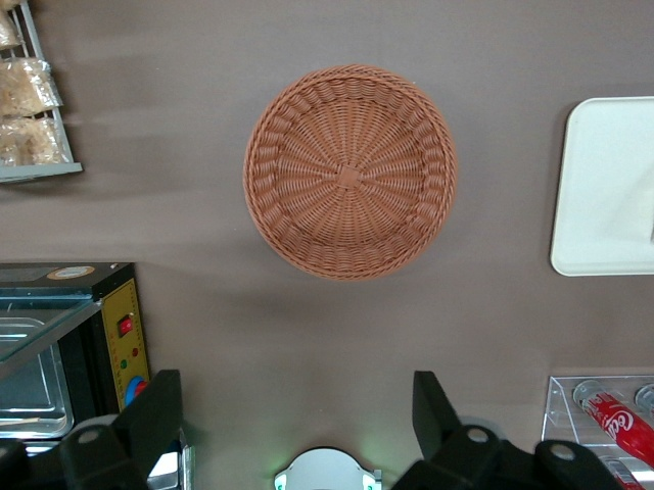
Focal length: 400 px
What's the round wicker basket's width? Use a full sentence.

The estimated width of the round wicker basket is 11.3 inches.

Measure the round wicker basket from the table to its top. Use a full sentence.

The round wicker basket stands 2.3 inches high.

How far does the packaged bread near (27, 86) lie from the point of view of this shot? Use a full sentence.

The packaged bread near (27, 86) sits 21.4 inches from the camera.

